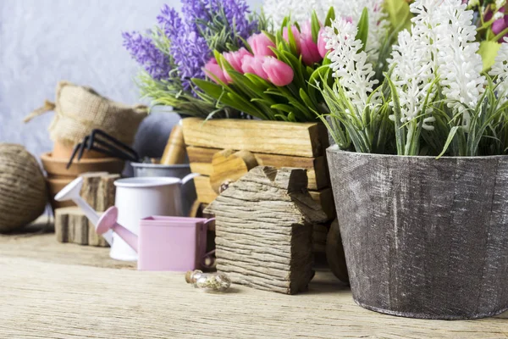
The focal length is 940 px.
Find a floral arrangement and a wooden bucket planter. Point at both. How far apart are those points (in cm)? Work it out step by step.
Floral arrangement: pixel (270, 74), depth ≈ 93.2 cm
Wooden bucket planter: pixel (256, 152), depth ≈ 99.9 cm
Gap across the image ≈ 7.7 cm
Depth gap = 99.9 − 93.2 = 6.7 cm
Straight-line distance = √(gap across the image² + depth gap²) = √(7.7² + 6.7²) = 10.2 cm
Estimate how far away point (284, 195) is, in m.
0.903
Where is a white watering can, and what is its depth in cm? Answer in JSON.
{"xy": [133, 205], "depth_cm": 105.2}
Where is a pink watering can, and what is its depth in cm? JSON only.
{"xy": [162, 241], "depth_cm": 98.6}
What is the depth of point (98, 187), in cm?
114.5
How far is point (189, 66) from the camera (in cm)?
103.6
